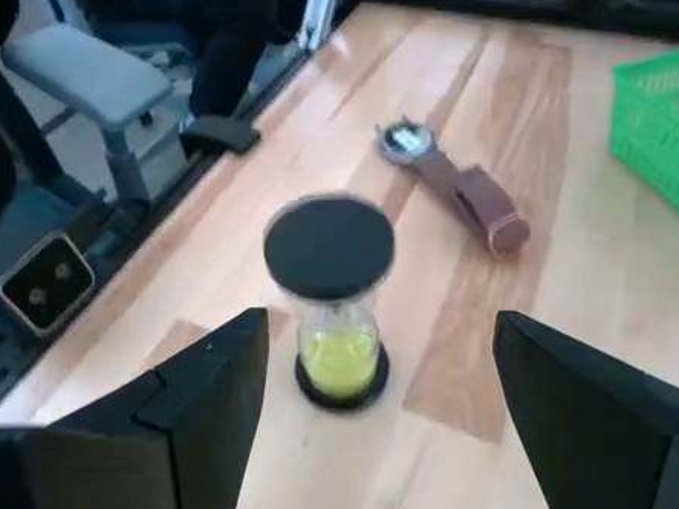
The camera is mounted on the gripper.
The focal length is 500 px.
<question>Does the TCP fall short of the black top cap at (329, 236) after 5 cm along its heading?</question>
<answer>Yes.</answer>
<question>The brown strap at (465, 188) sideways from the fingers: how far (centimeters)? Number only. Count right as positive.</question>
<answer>+7</answer>
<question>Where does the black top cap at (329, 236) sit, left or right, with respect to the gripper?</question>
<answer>left</answer>
